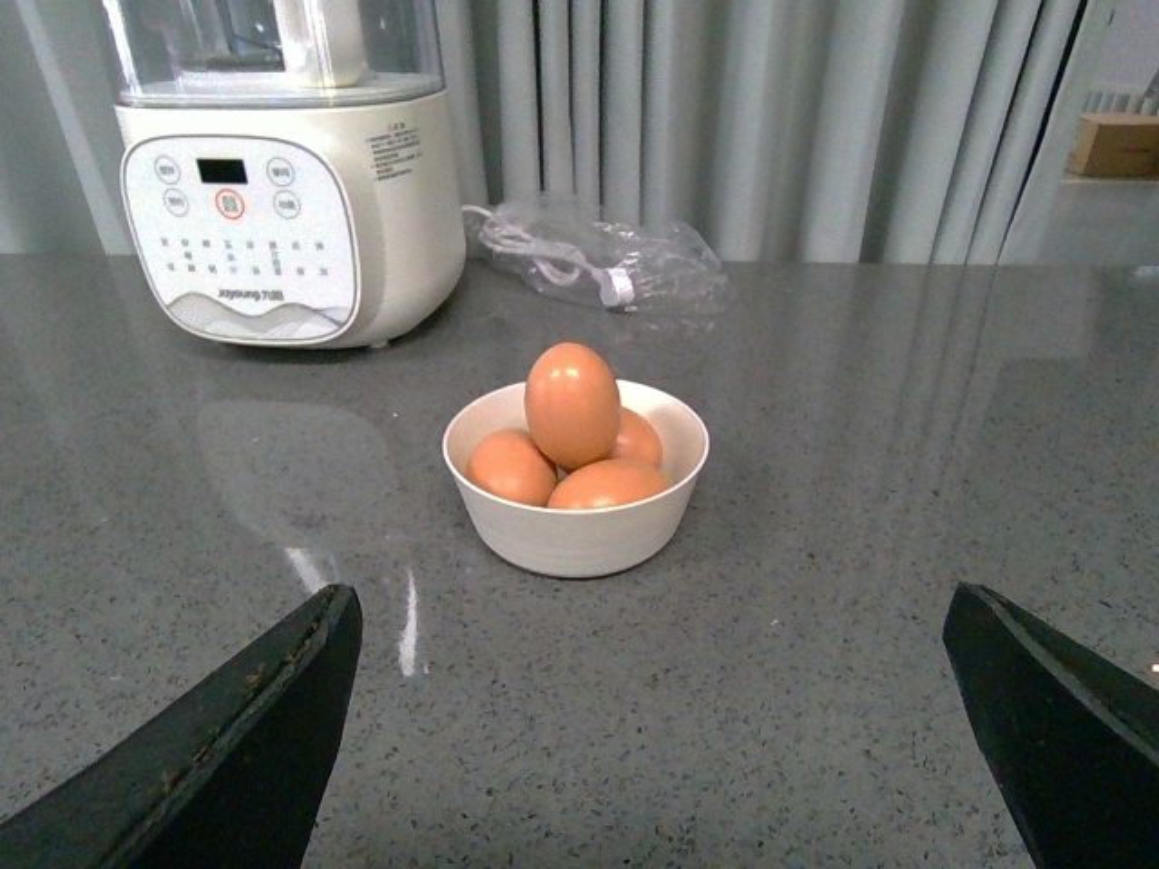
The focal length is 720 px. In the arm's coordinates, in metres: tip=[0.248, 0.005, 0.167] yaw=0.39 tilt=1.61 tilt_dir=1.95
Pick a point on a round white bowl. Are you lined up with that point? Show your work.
Round white bowl: at (576, 533)
Going straight down, the gripper lands: below the image
Gap right in the image: about -0.012 m
Gap up in the image: about 0.158 m
Image right, in the arm's axes = (cos(yaw), sin(yaw)) = (cos(0.39), sin(0.39)) = (0.925, 0.380)
Image up, in the arm's axes = (-sin(yaw), cos(yaw)) = (-0.380, 0.925)
Move = gap right * image right + gap up * image up = -0.012 * (0.925, 0.380) + 0.158 * (-0.380, 0.925) = (-0.071, 0.142) m
Target = tip + move = (0.248, 0.005) + (-0.071, 0.142) = (0.177, 0.147) m
Length of the move = sqrt((-0.071)^2 + 0.142^2) = 0.159 m
Lined up (within 0.02 m)? 0.159 >= 0.02, so no
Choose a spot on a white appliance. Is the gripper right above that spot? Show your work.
White appliance: at (274, 201)
Going straight down, the gripper lands: below the image
Gap right in the image: about -0.194 m
Gap up in the image: about 0.376 m
Image right, in the arm's axes = (cos(yaw), sin(yaw)) = (cos(0.39), sin(0.39)) = (0.925, 0.380)
Image up, in the arm's axes = (-sin(yaw), cos(yaw)) = (-0.380, 0.925)
Move = gap right * image right + gap up * image up = -0.194 * (0.925, 0.380) + 0.376 * (-0.380, 0.925) = (-0.322, 0.274) m
Target = tip + move = (0.248, 0.005) + (-0.322, 0.274) = (-0.074, 0.279) m
Length of the move = sqrt((-0.322)^2 + 0.274^2) = 0.423 m
Lined up (within 0.02 m)? 0.423 >= 0.02, so no
